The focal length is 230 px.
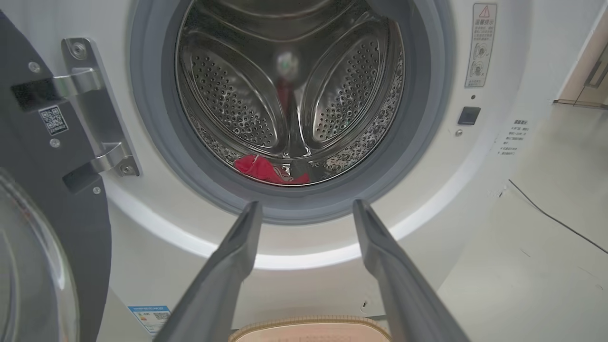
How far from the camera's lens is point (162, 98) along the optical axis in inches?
8.13

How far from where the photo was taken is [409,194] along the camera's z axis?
30.7 cm

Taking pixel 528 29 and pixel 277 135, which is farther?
pixel 277 135

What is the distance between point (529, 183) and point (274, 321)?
4.103 ft

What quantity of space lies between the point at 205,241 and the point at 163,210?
0.230 ft

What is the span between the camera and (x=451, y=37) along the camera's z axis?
0.663 ft

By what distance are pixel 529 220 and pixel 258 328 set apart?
99.0 centimetres

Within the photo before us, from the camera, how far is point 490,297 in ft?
1.789

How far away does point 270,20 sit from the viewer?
0.453 metres

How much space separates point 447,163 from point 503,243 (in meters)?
0.649

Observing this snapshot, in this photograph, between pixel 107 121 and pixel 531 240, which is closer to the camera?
pixel 107 121

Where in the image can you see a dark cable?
(550, 216)

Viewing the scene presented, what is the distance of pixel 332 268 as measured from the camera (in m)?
0.350

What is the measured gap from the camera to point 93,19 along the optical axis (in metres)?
0.168

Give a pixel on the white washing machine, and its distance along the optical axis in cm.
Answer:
(480,199), 30.3 cm

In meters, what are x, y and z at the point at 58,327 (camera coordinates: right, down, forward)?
(-0.187, 0.121, 0.158)

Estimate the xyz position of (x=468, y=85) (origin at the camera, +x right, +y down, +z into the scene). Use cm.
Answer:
(16.8, -8.5, 23.2)

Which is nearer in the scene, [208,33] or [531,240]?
[208,33]

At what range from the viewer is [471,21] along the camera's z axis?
0.199 m
